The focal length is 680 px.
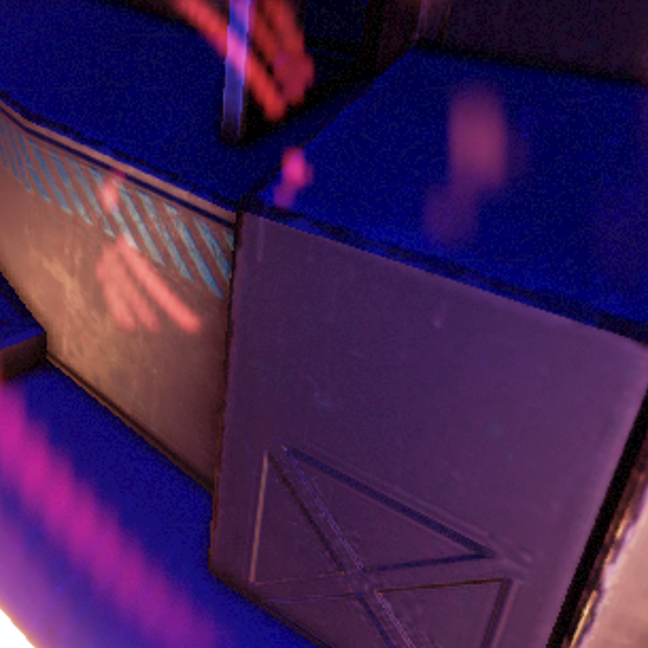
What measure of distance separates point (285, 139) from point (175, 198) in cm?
25

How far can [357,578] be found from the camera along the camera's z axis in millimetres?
1170

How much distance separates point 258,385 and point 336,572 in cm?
32

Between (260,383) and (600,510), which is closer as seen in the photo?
(600,510)

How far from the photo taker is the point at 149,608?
1273 millimetres

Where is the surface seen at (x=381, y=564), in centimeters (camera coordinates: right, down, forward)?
(7, 34, 113)

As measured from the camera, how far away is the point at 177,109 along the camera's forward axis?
4.50 feet

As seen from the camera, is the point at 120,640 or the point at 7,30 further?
the point at 7,30

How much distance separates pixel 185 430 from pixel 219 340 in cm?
28

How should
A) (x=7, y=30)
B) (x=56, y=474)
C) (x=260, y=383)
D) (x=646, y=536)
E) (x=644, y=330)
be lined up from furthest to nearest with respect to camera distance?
(x=7, y=30)
(x=56, y=474)
(x=260, y=383)
(x=646, y=536)
(x=644, y=330)

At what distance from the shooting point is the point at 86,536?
136 cm

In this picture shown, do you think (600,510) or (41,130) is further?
(41,130)

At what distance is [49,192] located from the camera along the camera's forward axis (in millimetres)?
1442

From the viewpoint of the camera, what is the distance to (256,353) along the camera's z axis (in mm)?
1050

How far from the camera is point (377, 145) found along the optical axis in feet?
3.39

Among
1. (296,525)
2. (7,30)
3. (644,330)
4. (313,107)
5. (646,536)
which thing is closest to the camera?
(644,330)

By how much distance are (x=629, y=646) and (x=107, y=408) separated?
3.59ft

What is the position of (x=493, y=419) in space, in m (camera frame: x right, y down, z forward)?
(0.19, 0.10, 0.93)

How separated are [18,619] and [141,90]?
3.48ft

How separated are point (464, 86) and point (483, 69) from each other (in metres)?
0.07

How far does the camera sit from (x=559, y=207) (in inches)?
36.9

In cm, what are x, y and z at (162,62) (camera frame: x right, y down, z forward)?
(-39, -64, 154)

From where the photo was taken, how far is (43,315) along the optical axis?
1.67 meters
